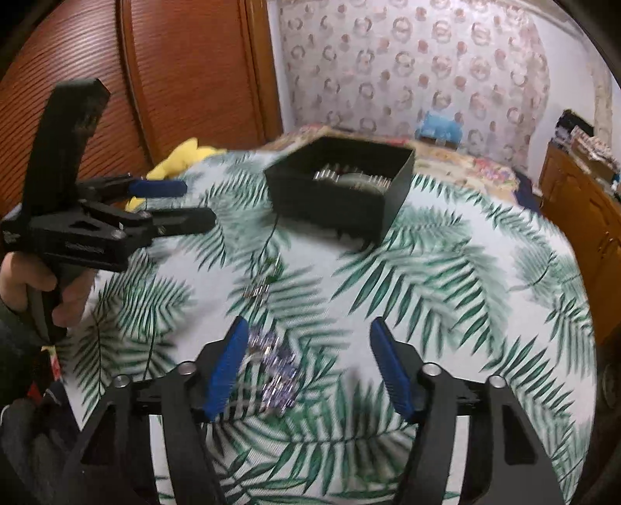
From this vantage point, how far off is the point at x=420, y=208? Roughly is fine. 25 centimetres.
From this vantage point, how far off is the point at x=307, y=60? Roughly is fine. 159 centimetres.
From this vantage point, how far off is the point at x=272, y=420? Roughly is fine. 12 centimetres.
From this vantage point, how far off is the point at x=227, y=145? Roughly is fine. 111 centimetres.
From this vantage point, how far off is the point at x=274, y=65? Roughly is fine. 171 centimetres.
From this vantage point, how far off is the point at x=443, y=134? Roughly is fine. 146 centimetres.
